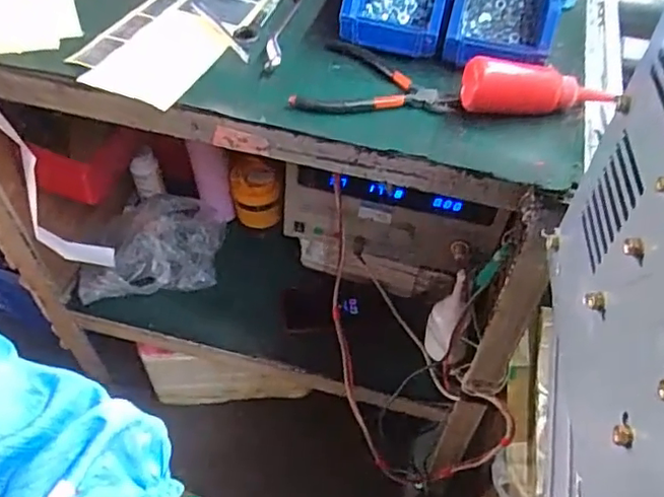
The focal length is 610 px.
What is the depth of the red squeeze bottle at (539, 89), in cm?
56.1
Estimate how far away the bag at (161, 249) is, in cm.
93.9
